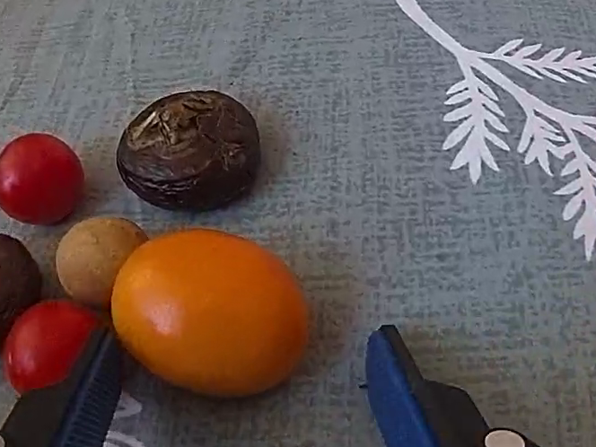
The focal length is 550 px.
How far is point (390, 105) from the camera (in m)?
0.170
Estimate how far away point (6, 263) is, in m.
0.137
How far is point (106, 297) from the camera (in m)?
0.130
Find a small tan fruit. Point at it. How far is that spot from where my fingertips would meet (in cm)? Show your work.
Where the fingertips would meet: at (243, 353), depth ≈ 12.9 cm
Small tan fruit: at (98, 246), depth ≈ 13.4 cm
Ahead = object depth − fingertip depth = 13.4 − 12.9 = 0.5 cm
Right of the fingertips ≈ -3.6 cm
Down from the fingertips ≈ -2.5 cm
Total distance = √(ahead² + right² + down²) = √(0.5² + (-3.6)² + (-2.5)²) = 4.4 cm
